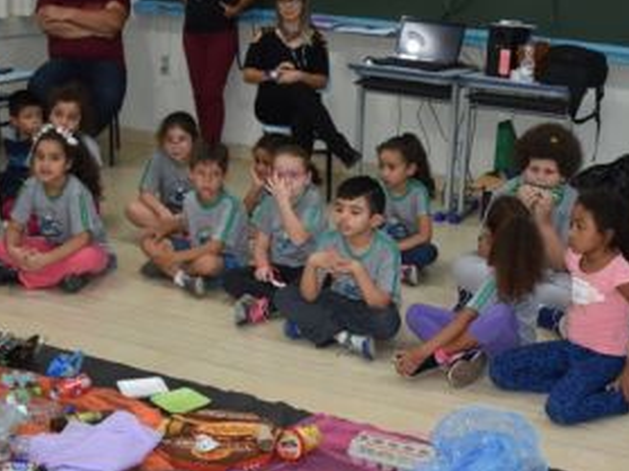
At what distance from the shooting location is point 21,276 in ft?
16.7

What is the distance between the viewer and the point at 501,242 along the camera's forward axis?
13.8 ft

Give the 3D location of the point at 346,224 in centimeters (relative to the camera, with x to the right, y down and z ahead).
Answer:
(12, -4, 442)

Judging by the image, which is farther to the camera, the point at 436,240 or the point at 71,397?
the point at 436,240

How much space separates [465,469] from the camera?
3.20m

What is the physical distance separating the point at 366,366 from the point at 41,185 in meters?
1.82

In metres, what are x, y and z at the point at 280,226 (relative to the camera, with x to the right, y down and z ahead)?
(-0.14, -0.04, 5.05)

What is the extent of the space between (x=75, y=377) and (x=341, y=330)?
1044 mm

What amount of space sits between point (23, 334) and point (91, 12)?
10.7 ft

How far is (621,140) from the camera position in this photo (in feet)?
21.9

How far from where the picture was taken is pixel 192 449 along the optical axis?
3417 mm

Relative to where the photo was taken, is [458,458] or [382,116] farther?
[382,116]

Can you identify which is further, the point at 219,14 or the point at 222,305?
the point at 219,14

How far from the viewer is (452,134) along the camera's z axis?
674 centimetres

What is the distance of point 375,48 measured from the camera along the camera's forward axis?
744cm

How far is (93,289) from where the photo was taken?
512 centimetres

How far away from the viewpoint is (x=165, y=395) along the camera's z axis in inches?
153

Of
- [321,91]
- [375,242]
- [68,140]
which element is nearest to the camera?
[375,242]

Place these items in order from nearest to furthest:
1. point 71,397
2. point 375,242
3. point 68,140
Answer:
point 71,397 < point 375,242 < point 68,140

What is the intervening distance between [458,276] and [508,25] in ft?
6.66

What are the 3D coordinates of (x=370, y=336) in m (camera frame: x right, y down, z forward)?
(0.22, 0.39, 4.42)

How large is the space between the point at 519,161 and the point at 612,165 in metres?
1.11

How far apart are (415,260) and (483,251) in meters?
0.60
